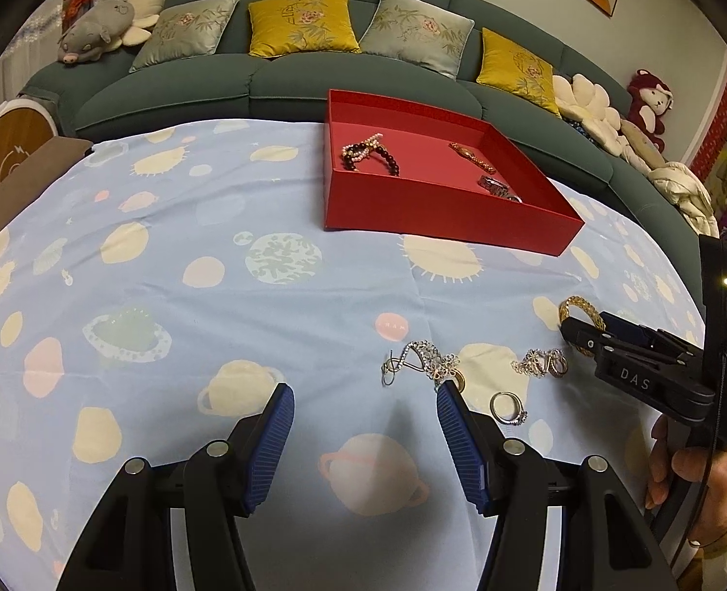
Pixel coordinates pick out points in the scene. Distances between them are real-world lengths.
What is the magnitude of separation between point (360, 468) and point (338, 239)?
153mm

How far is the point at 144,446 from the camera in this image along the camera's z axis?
106mm

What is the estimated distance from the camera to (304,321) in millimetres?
170

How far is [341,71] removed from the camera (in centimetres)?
71.1

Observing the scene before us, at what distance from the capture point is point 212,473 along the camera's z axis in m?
0.062

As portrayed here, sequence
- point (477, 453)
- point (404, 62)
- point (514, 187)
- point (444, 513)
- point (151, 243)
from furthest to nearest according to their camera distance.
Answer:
point (404, 62), point (514, 187), point (151, 243), point (444, 513), point (477, 453)

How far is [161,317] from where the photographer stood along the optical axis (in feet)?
0.501

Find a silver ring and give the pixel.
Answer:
[507,408]

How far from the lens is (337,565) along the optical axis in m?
0.092

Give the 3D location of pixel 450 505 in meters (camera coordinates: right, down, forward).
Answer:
(0.043, 0.102, 0.117)

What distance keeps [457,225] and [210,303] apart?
18.7 cm

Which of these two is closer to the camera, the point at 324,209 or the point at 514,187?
the point at 324,209

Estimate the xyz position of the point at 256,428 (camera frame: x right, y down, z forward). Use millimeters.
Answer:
(-34, 42, 84)

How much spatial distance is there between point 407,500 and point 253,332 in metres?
0.119

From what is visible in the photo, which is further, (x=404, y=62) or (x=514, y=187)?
(x=404, y=62)

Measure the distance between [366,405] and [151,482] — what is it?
10.8 centimetres

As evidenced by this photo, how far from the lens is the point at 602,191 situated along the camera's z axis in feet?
3.060

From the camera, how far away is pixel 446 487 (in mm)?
123
